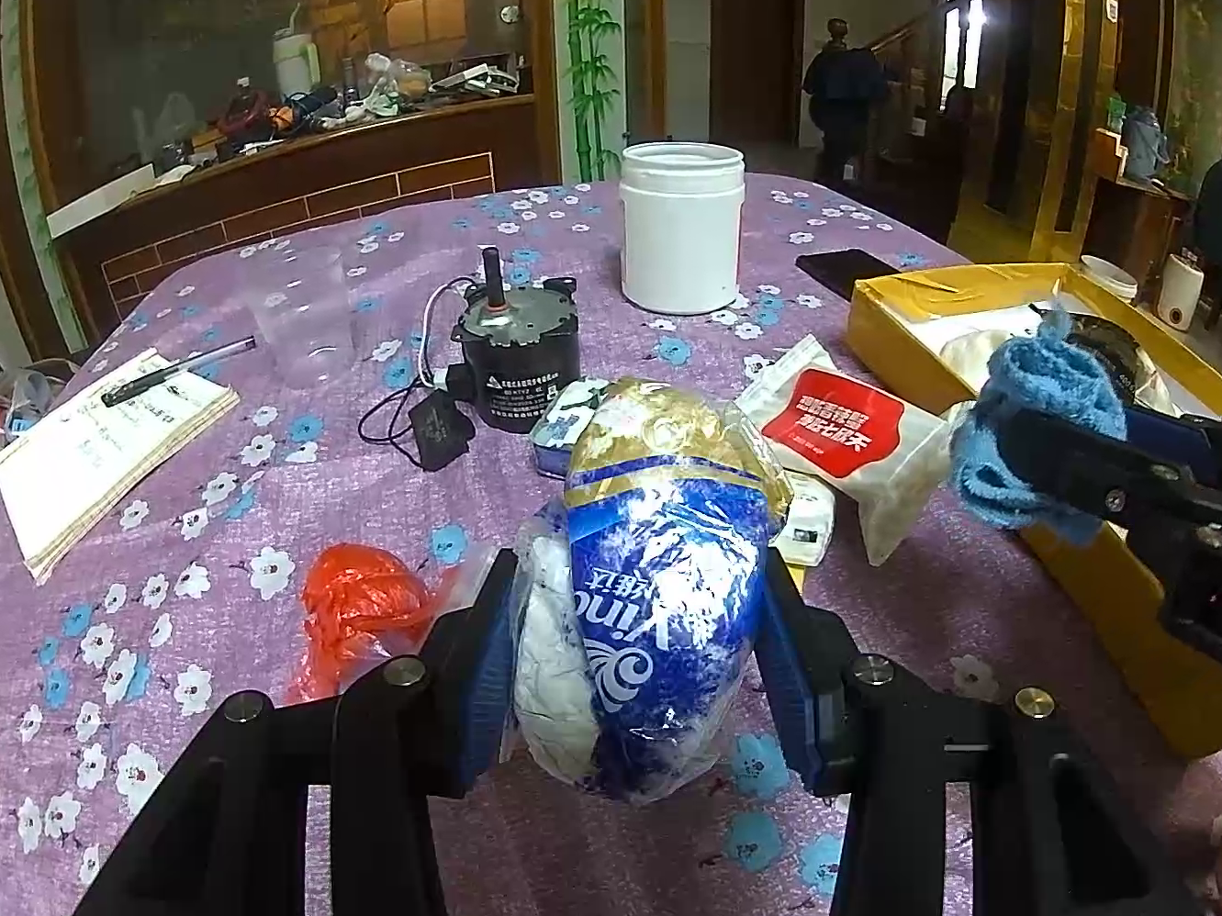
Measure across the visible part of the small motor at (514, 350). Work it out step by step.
Real span ~ 7.4 cm
Edges: (486, 423), (539, 287)
Apparent span = sqrt((539 - 486)**2 + (423 - 287)**2) = 146 px
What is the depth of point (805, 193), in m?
0.650
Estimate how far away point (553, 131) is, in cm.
110.2
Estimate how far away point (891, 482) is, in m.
0.180
